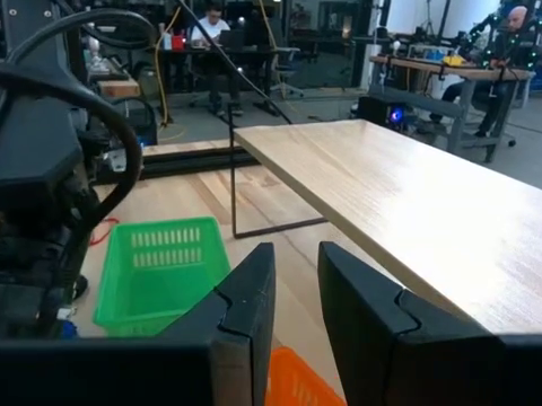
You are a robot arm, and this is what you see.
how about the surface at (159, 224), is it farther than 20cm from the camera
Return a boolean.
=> true
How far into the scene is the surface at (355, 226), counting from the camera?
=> about 24.6cm
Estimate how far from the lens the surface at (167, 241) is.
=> about 41.8cm
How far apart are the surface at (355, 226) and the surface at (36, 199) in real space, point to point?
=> about 18.6cm
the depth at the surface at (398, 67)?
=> about 338.2cm
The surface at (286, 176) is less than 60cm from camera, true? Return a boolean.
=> true
